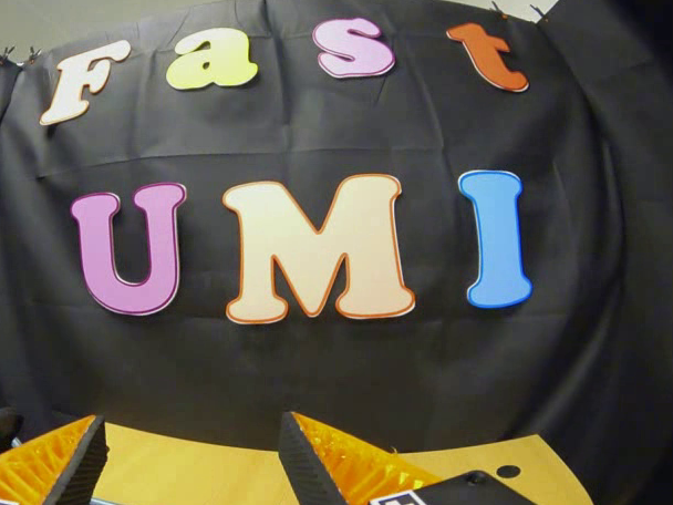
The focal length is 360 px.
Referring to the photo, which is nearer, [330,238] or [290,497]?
[290,497]

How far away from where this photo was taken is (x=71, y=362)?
665 mm

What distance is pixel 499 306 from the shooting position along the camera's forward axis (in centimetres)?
71.1

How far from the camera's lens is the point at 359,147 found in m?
0.759

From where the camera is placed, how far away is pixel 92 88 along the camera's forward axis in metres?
0.752

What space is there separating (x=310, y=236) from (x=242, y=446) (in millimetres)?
545

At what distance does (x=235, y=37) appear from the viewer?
2.637 ft

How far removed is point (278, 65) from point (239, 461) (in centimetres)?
103.6

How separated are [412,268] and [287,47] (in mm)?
692

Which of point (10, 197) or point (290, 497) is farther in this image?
point (10, 197)

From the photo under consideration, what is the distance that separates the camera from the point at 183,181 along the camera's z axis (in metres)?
0.724

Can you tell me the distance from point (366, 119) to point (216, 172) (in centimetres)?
37.3

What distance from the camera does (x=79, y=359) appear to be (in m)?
0.667

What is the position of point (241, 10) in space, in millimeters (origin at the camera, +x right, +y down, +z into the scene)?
(-182, -825, 818)

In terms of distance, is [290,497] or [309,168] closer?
[290,497]

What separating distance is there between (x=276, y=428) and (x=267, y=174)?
0.621 m

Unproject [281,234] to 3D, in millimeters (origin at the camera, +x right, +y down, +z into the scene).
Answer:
(-111, -42, 721)

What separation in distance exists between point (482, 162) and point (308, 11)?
660 millimetres

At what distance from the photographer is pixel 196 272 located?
2.300ft

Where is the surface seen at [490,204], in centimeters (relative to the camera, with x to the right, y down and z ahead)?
(35.2, -11.7, 73.0)

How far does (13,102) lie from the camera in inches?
28.54
